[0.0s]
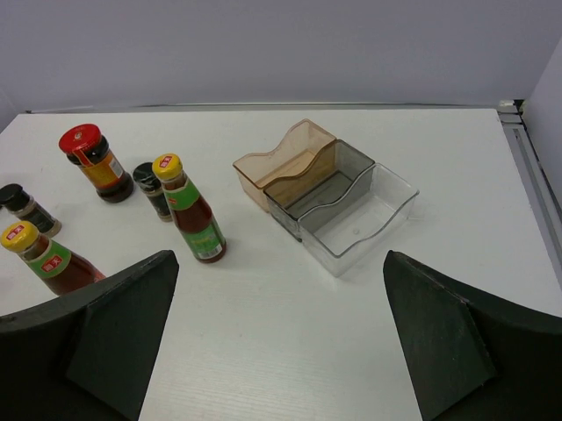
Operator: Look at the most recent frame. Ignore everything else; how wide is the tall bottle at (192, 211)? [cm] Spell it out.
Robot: five centimetres
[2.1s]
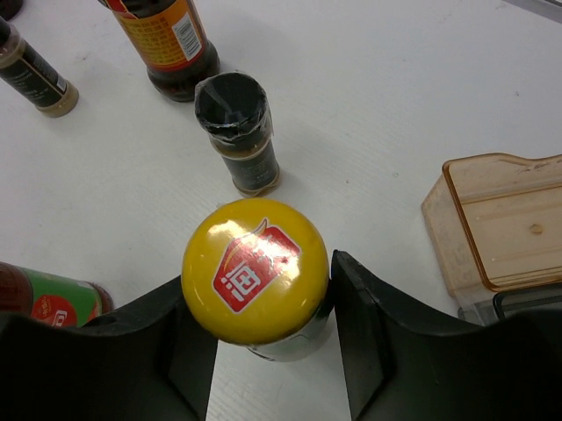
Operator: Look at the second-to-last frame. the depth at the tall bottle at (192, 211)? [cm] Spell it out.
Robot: forty-three centimetres
